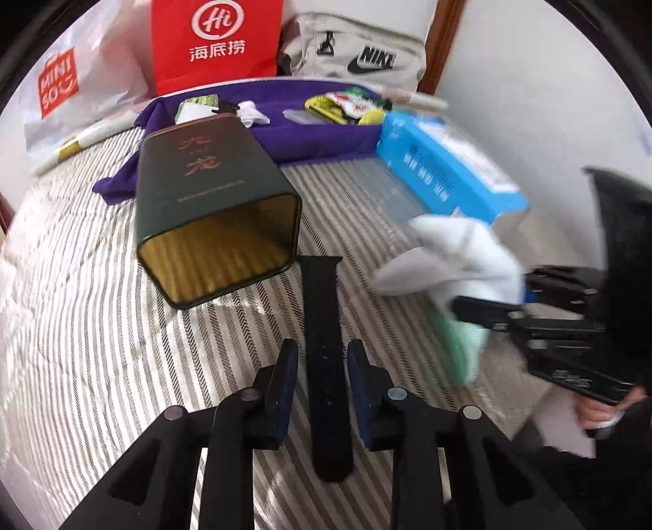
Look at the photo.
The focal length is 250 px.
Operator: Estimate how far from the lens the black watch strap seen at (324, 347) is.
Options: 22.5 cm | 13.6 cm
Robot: 13.6 cm
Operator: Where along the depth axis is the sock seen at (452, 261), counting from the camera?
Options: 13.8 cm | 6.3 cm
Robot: 13.8 cm
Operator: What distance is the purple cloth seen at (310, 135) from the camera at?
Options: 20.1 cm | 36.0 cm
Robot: 20.1 cm
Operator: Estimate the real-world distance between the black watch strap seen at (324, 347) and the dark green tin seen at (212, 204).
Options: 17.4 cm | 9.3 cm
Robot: 9.3 cm
